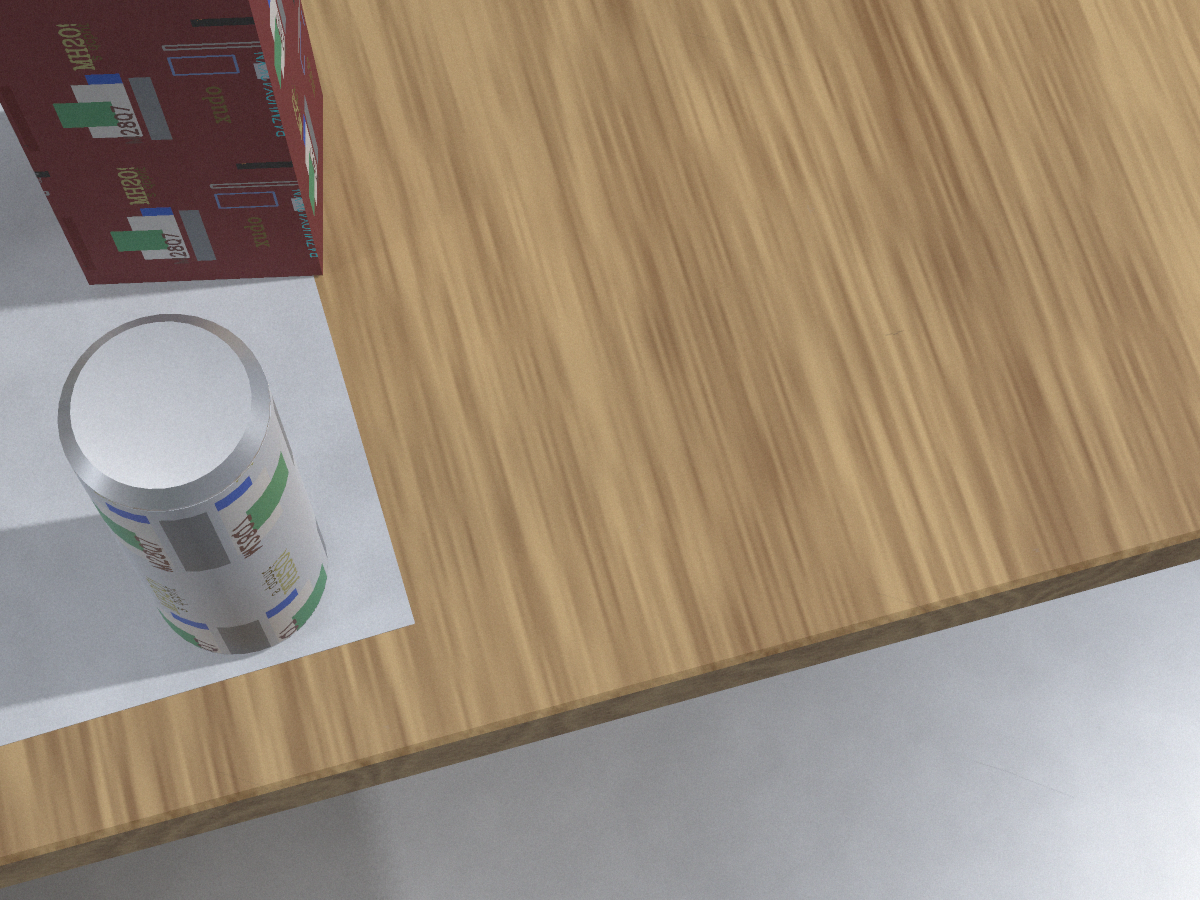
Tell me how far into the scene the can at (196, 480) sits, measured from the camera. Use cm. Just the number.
56.9
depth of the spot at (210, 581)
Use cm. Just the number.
62.4
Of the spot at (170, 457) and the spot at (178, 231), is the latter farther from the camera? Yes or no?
Yes.
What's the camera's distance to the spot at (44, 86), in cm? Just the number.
62.3
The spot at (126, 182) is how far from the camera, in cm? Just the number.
67.4
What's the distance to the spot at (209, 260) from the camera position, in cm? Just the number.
72.4
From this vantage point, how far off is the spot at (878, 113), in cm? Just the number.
75.8
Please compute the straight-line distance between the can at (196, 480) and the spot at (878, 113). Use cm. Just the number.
29.2
